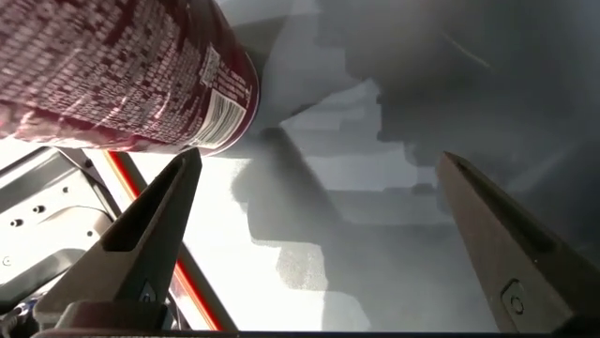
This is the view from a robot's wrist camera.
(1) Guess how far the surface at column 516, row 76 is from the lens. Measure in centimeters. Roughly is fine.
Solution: I'd estimate 16 cm.
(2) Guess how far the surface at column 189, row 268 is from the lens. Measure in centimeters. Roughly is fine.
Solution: I'd estimate 17 cm.
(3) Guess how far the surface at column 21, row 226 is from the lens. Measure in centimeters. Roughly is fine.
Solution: I'd estimate 31 cm.
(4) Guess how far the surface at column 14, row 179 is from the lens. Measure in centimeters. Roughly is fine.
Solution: I'd estimate 31 cm.
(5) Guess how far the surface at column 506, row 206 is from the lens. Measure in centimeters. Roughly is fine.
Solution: I'd estimate 9 cm.
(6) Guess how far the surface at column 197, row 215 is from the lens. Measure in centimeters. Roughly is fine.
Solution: I'd estimate 17 cm.
